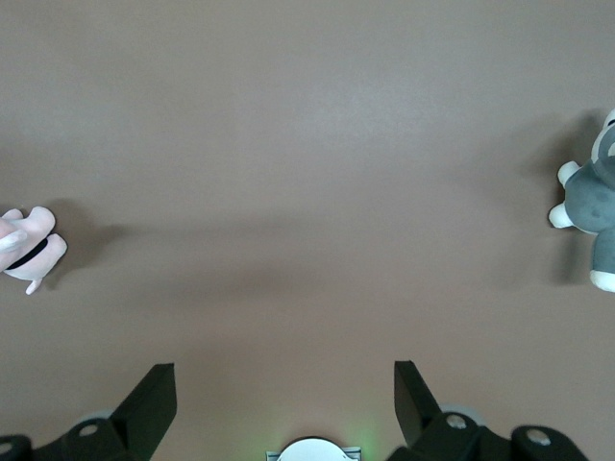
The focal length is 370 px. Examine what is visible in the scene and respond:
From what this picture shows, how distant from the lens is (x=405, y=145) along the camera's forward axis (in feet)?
2.007

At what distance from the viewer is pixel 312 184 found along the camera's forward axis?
0.624m

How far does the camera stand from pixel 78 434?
0.101 m

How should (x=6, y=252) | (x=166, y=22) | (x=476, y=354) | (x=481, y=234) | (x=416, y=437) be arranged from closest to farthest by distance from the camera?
(x=416, y=437)
(x=6, y=252)
(x=166, y=22)
(x=481, y=234)
(x=476, y=354)

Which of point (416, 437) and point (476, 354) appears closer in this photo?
point (416, 437)

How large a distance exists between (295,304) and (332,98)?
358 mm

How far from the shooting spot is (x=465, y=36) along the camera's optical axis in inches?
22.79

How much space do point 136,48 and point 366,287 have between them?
21.46 inches

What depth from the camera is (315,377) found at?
69.4 cm

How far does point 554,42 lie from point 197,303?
73.0 cm

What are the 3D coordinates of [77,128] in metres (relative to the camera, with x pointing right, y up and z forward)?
(-0.382, 0.171, 0.606)

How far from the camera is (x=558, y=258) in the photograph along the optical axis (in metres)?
0.649

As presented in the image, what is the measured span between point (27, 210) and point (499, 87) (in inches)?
32.07

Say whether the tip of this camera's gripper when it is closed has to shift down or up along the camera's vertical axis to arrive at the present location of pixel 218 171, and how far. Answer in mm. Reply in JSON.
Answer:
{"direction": "up", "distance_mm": 161}

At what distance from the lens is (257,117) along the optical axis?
0.603 m

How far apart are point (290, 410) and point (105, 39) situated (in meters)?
0.717

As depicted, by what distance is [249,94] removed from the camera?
597mm

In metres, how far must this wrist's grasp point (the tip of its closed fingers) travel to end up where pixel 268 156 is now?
0.491

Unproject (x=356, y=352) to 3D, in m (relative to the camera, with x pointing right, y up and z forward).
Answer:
(0.085, -0.223, 0.684)

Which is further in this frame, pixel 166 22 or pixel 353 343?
pixel 353 343

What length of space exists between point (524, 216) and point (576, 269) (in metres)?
0.140

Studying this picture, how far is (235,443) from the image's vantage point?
72.2 cm

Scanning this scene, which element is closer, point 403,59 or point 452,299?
point 403,59

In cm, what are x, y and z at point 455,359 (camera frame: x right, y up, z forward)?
(27.1, -23.7, 68.6)

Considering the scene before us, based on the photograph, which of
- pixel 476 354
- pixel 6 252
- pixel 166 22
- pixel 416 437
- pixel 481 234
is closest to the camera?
pixel 416 437

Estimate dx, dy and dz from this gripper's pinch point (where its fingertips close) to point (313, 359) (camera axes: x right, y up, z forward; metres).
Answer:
(0.018, -0.176, 0.523)

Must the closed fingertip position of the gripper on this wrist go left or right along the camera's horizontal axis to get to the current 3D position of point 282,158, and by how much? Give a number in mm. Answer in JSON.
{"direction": "left", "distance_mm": 34}
